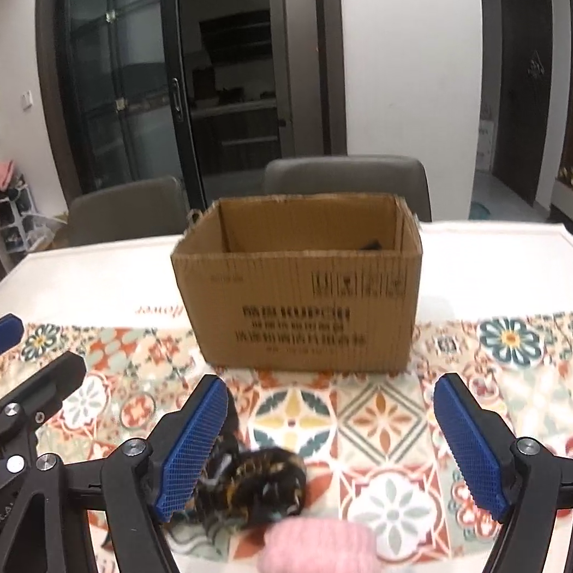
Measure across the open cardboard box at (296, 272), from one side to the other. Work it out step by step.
Actual span ≈ 20.8 cm
Edge pixels: (294, 371), (298, 195)
Span in pixels = √((298 - 294)² + (371 - 195)²) = 176 px
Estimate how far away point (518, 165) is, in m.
2.696
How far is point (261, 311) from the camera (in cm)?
31.4
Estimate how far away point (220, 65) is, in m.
2.847
